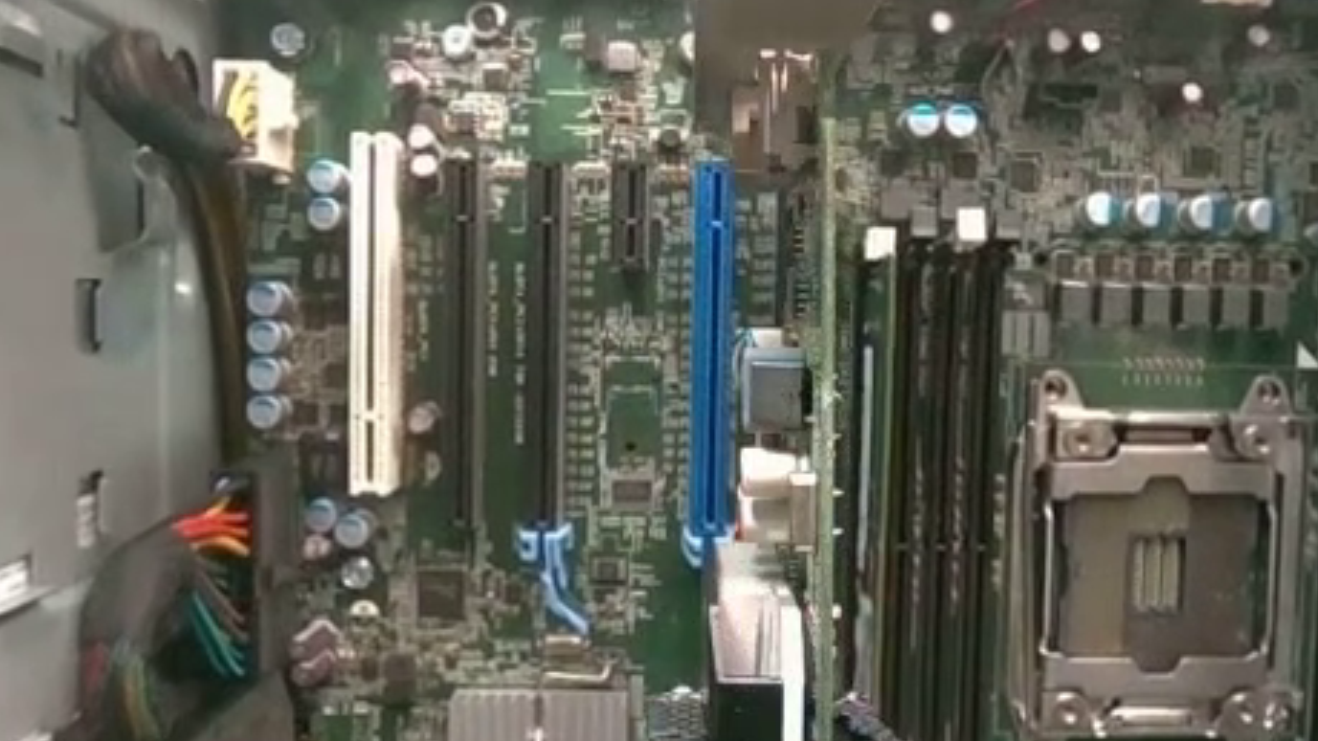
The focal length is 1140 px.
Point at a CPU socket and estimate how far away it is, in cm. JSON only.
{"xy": [1155, 515], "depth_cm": 28.8}
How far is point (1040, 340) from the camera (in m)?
0.287
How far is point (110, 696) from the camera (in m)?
0.214
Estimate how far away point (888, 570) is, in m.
0.284
